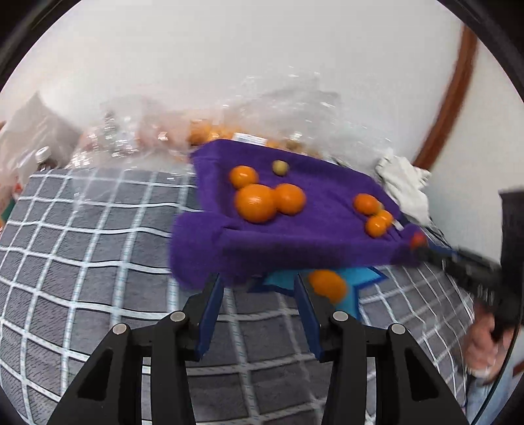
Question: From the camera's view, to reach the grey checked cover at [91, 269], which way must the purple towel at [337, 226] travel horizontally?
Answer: left

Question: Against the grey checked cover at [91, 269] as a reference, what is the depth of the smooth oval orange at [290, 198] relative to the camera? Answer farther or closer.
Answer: farther

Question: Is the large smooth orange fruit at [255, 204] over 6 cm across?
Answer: nope

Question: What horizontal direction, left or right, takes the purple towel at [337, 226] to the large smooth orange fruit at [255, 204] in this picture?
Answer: left

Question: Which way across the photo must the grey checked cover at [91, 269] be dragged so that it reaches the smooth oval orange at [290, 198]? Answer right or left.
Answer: right

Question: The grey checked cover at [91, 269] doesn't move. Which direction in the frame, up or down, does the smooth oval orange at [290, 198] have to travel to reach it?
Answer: down

